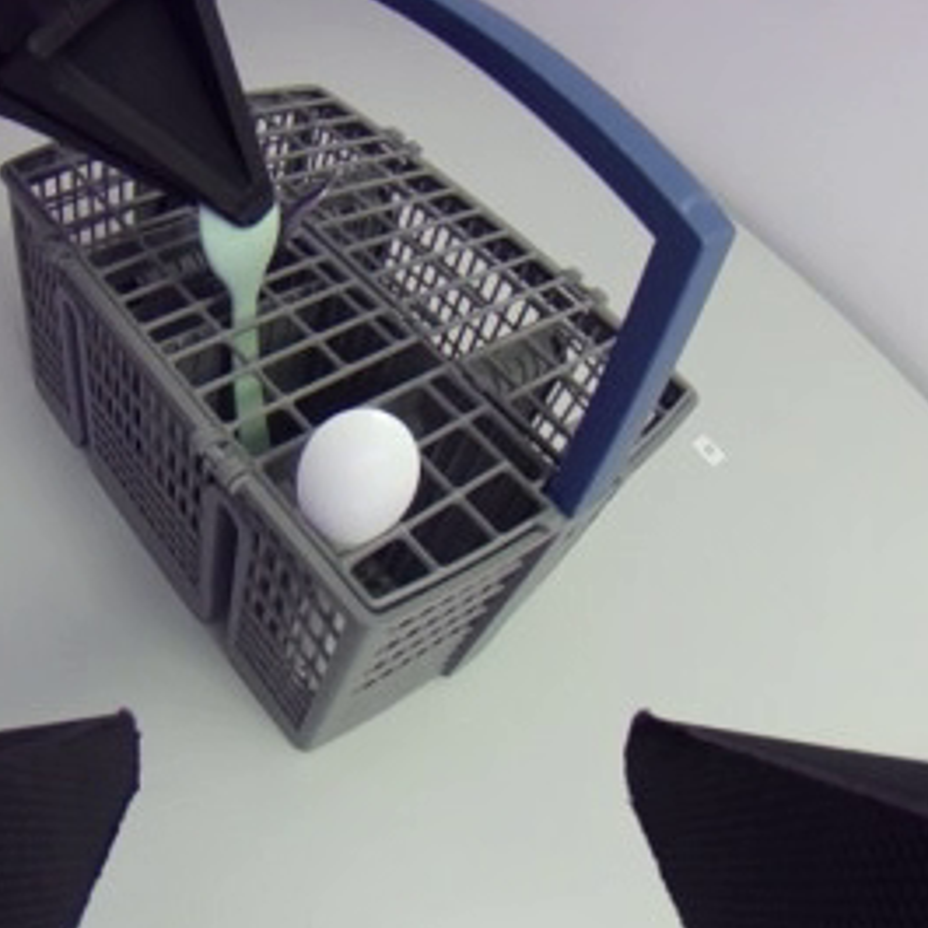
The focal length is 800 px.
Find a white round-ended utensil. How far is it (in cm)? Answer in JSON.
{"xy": [358, 471], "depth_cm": 17.3}
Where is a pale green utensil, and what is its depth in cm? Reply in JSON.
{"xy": [239, 292], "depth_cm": 21.0}
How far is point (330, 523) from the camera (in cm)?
18.3
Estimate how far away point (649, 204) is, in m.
0.147
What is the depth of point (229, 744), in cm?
27.4
